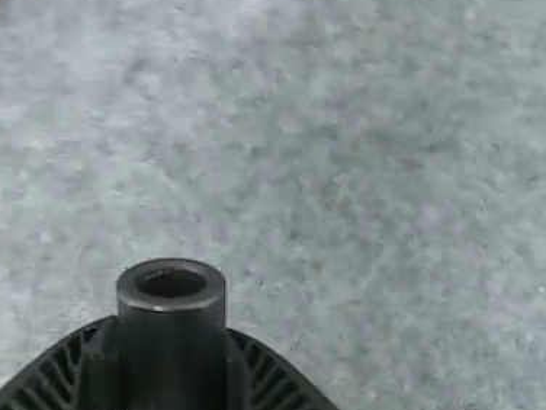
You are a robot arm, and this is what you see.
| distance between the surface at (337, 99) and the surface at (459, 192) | 0.05 m. |
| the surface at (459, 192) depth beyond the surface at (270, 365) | 0.12 m. |
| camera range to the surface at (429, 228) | 0.23 m. |
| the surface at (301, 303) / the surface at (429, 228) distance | 0.05 m. |
